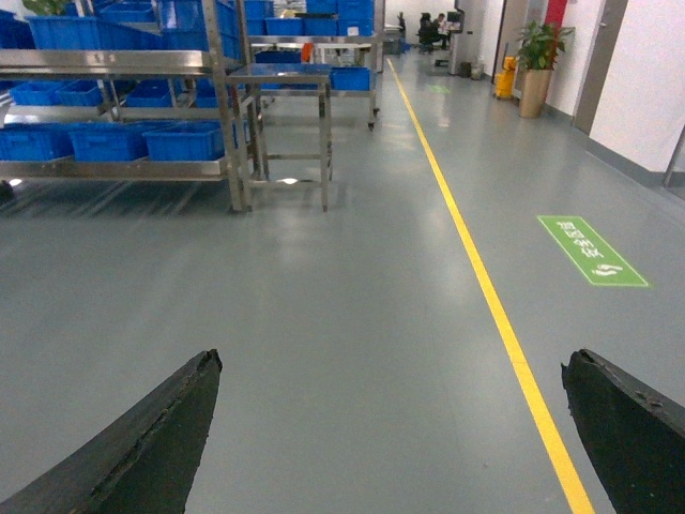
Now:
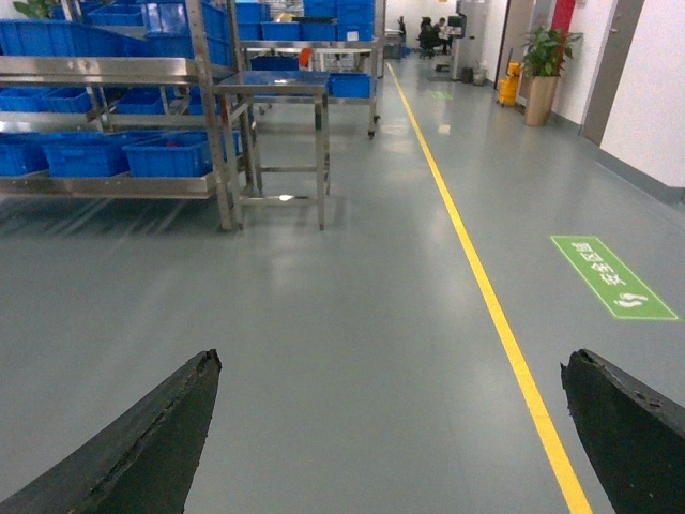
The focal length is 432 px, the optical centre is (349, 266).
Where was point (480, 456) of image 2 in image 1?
[465, 393]
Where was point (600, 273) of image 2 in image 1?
[581, 247]
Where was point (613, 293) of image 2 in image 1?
[591, 264]
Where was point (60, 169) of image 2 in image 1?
[85, 154]
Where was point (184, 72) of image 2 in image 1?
[200, 63]
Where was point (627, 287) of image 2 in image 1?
[605, 259]
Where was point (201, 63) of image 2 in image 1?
[215, 56]
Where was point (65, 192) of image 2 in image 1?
[89, 175]
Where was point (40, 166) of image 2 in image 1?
[66, 152]
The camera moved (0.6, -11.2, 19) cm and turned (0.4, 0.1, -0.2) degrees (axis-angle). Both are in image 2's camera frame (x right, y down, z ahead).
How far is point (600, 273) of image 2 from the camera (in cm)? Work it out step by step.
Match in image 1: (581, 247)
Lens distortion: small
Without the rotation = (581, 247) rotated by (-0.4, -0.1, 0.2) degrees = (580, 251)
Parallax in y = 251 − 273 = -22 px
Pixels from centre = 251 − 266 = -15 px
Depth = (focal length × move down − pixels from centre × move ahead) / parallax = (432 × (-11.2) − (-15) × 19) / (-22) = (-4838.4 − (-285)) / (-22) = -4553.4 / (-22) = 207.0 cm
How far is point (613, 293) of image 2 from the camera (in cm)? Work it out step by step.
Match in image 1: (591, 264)
Lens distortion: small
Without the rotation = (591, 264) rotated by (-0.4, -0.1, 0.2) degrees = (590, 268)
Parallax in y = 268 − 293 = -25 px
Pixels from centre = 268 − 266 = 2 px
Depth = (focal length × move down − pixels from centre × move ahead) / parallax = (432 × (-11.2) − 2 × 19) / (-25) = (-4838.4 − 38) / (-25) = -4876.4 / (-25) = 195.1 cm
